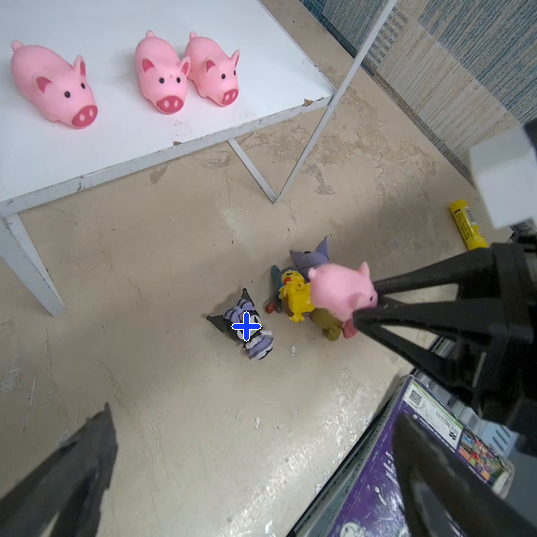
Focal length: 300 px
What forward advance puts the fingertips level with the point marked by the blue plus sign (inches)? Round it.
7 in
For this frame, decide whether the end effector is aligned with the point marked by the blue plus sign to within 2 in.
No
